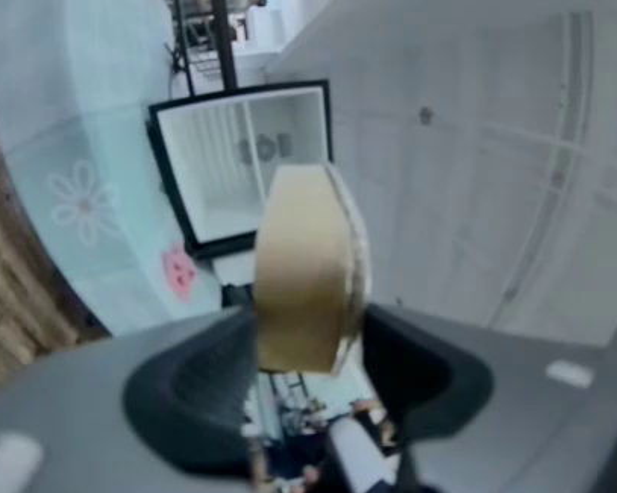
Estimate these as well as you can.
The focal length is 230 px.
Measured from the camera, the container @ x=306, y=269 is 0.097 m away.
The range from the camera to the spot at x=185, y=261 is 0.533 m.
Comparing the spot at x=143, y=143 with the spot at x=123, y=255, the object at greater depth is the spot at x=143, y=143.
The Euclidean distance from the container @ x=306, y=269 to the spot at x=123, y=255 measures 0.421 m.
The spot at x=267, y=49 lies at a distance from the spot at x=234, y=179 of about 4.090 m.
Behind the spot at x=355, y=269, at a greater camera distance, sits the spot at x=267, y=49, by 3.029 m.
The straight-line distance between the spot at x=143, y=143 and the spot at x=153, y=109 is 0.082 m.
